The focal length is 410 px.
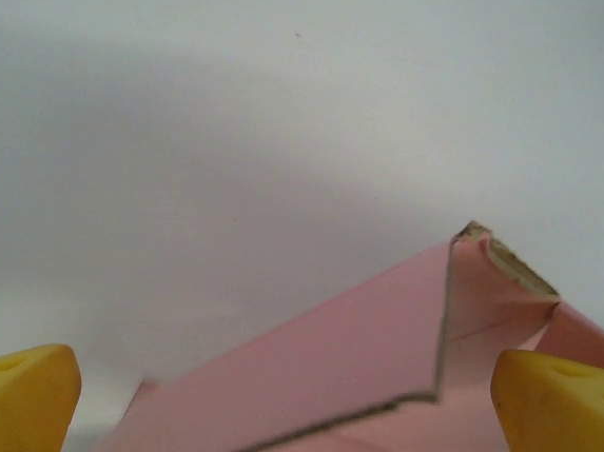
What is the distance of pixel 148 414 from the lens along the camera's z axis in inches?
6.64

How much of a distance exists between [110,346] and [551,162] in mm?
389

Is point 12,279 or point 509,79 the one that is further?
point 509,79

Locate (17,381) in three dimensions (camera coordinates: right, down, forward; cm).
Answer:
(-5.1, 2.8, 7.3)

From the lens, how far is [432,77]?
32.3cm

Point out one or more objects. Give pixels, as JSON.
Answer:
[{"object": "pink panel", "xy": [332, 354]}]

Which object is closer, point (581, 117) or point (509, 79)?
point (509, 79)

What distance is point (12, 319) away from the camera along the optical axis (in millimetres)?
156

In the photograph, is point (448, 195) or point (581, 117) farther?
point (581, 117)

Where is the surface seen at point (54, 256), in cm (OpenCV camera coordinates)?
(-10.4, 1.3, 16.8)

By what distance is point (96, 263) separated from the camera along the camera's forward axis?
176mm

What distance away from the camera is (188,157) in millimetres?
208

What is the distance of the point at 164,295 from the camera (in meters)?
0.19

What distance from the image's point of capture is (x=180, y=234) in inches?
7.78

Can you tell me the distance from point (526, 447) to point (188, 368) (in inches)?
5.53

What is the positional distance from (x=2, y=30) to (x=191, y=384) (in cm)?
17.9

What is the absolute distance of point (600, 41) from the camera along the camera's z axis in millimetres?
501

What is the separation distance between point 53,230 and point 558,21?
534 mm
